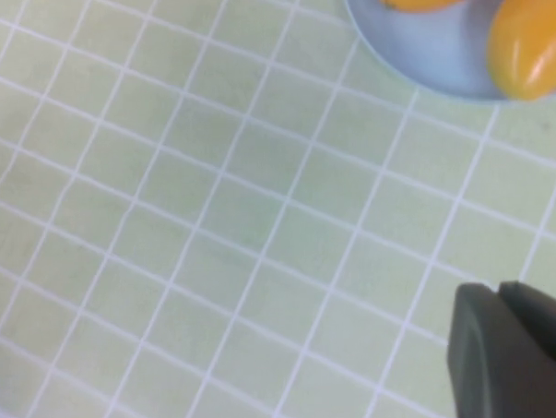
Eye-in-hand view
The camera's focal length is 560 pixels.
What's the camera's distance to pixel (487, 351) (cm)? 8.7 centimeters
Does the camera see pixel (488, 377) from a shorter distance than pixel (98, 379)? Yep
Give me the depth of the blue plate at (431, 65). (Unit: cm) 35.9 centimeters
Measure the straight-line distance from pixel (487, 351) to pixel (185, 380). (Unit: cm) 28.9 centimeters
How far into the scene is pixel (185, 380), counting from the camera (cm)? 34.8 centimeters
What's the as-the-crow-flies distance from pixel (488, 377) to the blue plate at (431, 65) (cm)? 30.8 centimeters
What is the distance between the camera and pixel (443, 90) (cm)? 34.4 centimeters
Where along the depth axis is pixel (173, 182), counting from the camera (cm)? 39.1 centimeters
